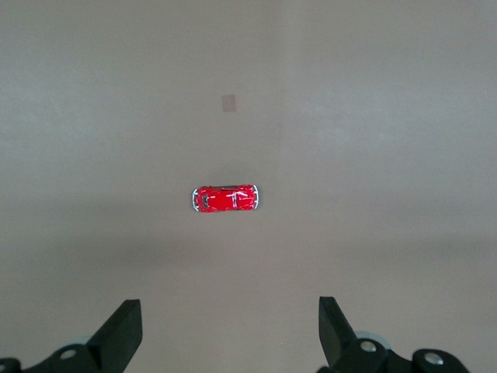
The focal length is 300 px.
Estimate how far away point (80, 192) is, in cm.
53.8
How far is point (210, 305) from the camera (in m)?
0.580
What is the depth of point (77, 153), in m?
0.529
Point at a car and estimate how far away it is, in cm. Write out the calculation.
Position in the image: (228, 197)
Endpoints: (192, 200), (258, 197)
Size in pixels = sqrt((258 - 192)**2 + (200 - 197)**2) = 66 px
Real size ~ 11.9 cm
Distance = focal length * real size / size in pixels = 300 * 11.9 / 66 = 54.1 cm
